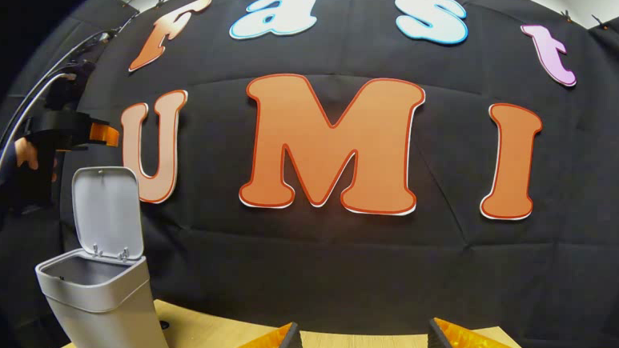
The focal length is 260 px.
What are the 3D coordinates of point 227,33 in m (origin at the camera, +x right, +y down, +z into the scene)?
(-0.256, -0.473, 0.620)

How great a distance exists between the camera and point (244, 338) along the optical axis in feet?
1.778

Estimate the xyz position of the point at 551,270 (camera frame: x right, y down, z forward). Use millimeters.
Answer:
(726, 303, 464)

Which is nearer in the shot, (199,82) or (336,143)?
(336,143)

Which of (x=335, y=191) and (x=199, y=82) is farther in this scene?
(x=199, y=82)

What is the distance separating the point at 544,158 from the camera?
475 mm

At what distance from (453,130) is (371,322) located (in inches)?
23.33

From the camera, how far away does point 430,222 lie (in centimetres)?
52.1

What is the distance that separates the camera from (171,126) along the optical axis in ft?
1.941

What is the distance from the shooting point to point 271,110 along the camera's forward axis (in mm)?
565

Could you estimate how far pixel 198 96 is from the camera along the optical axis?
0.600m

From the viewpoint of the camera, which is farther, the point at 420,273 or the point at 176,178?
the point at 176,178

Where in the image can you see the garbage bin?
[102,310]

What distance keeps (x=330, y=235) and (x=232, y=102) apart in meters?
0.428

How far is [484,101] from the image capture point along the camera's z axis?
508 mm

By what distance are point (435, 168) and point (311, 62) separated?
1.334 ft

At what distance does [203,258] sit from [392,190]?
0.510 meters

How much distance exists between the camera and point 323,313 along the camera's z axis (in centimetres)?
57.2
